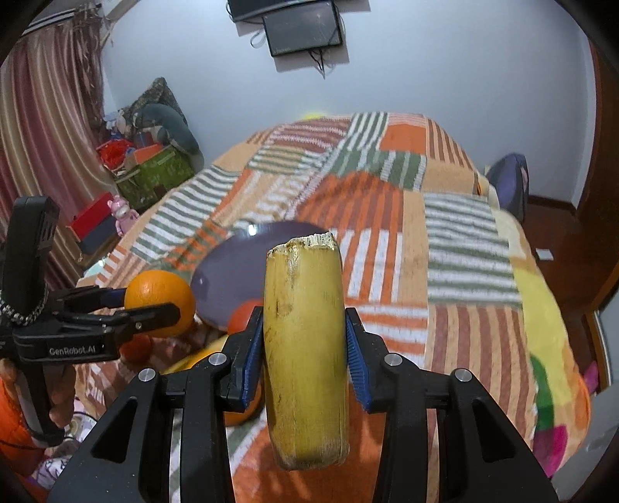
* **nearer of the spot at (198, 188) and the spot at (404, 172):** the spot at (404, 172)
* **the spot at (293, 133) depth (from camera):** 590 mm
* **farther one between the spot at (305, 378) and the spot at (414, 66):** the spot at (414, 66)
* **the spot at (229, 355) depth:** 80 mm
